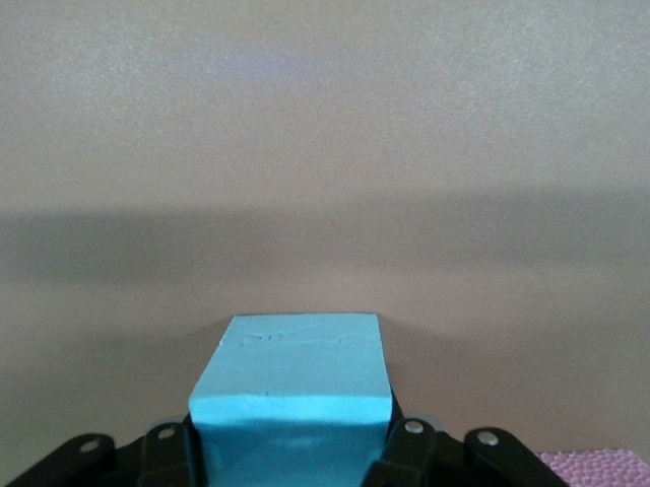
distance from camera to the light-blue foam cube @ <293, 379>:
11.7 cm
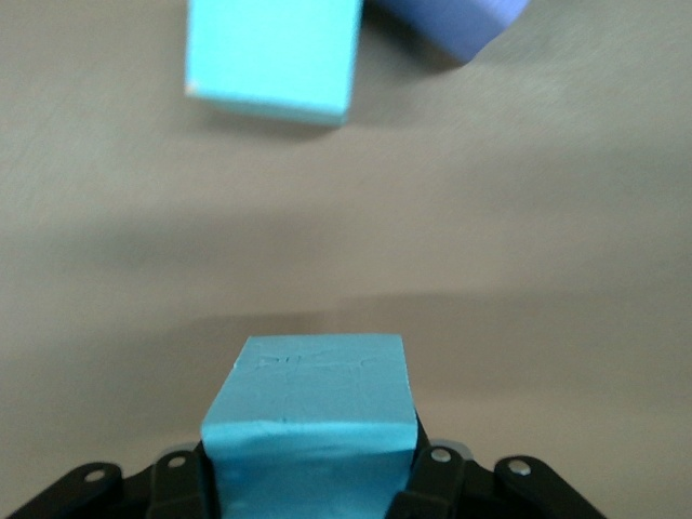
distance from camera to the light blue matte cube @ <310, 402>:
11.8 cm
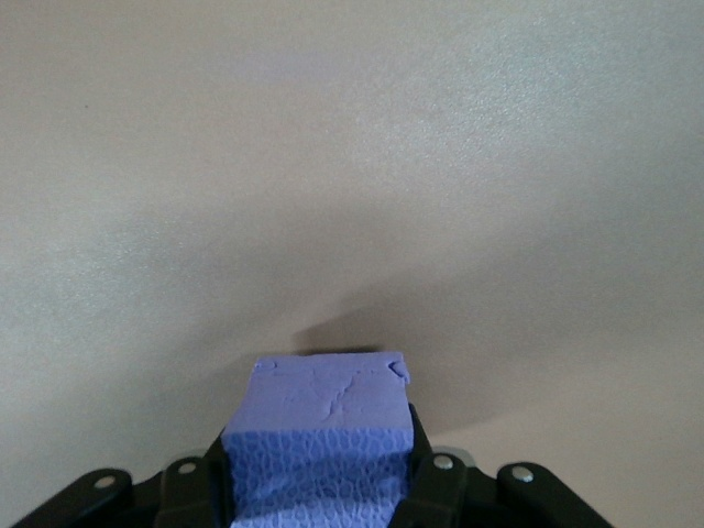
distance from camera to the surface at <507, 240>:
18.8 cm
